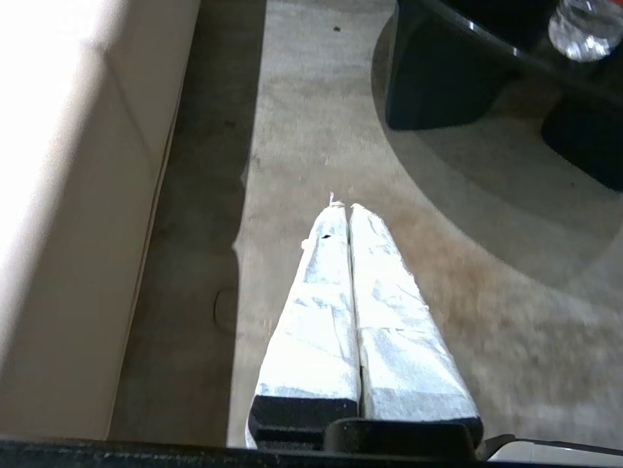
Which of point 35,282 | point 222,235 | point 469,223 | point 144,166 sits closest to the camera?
point 35,282

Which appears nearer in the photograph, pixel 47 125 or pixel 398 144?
pixel 47 125

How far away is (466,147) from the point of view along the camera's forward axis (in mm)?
925

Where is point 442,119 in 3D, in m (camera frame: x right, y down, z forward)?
(0.281, -0.246, 0.908)

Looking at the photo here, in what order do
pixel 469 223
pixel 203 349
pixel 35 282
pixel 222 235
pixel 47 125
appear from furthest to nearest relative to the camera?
pixel 469 223 → pixel 222 235 → pixel 203 349 → pixel 47 125 → pixel 35 282

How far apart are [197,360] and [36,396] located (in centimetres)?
35.8

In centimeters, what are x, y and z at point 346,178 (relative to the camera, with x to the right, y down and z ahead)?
(7.0, -11.2, 85.4)

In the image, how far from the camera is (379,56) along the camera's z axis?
1.043m

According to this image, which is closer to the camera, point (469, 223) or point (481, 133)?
point (469, 223)

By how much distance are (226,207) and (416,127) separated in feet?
1.462

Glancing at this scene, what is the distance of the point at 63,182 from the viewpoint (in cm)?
34.2

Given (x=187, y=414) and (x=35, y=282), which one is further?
(x=187, y=414)

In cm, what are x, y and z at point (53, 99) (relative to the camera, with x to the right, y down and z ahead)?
(-22.9, -12.0, 37.0)

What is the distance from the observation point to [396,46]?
730mm

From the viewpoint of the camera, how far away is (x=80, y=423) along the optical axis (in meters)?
0.394

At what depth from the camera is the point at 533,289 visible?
30.42 inches

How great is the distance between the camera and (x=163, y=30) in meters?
0.600

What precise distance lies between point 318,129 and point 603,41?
1.865ft

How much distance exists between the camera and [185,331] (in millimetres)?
678

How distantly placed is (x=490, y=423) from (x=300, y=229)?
44.7 centimetres

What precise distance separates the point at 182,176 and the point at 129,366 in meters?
0.364

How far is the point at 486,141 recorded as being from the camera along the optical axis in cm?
93.8

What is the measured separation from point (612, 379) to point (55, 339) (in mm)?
822
